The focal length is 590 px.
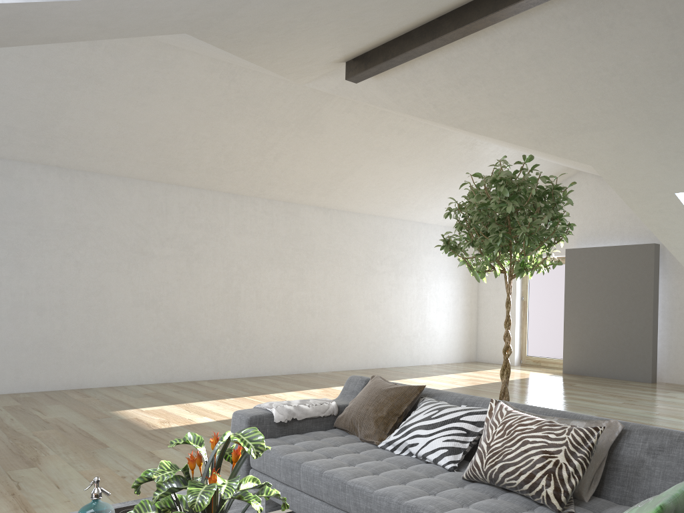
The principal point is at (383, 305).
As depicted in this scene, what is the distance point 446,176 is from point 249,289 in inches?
147

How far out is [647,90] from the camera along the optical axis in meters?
5.28

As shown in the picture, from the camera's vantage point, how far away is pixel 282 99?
705 cm

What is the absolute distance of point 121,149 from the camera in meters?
7.29

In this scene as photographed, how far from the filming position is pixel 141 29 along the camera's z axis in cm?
328

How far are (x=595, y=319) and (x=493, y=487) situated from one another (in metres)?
8.44

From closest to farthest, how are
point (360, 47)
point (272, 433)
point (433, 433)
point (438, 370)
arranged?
point (433, 433) → point (272, 433) → point (360, 47) → point (438, 370)

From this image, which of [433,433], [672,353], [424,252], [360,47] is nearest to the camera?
[433,433]

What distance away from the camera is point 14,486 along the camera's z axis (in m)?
3.60

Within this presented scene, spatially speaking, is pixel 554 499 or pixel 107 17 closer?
pixel 554 499

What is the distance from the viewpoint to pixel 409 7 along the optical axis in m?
4.49

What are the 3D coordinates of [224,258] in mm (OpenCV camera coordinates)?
(-2358, -705, 8795)

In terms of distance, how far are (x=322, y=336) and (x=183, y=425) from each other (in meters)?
4.63

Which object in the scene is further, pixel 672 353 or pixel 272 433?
pixel 672 353

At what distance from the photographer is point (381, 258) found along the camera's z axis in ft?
35.5

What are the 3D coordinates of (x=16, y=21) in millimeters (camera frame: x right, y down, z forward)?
(-1660, -1288, 2683)

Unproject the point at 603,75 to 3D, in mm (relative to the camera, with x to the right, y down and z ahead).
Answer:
(1962, -2045, 5275)

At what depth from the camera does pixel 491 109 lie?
6.24 metres

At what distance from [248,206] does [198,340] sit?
216 centimetres

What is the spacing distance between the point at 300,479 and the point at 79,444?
2759 millimetres

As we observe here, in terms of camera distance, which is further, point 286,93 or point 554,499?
point 286,93

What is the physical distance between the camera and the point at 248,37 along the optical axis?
13.4ft

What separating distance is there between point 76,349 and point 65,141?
254 centimetres
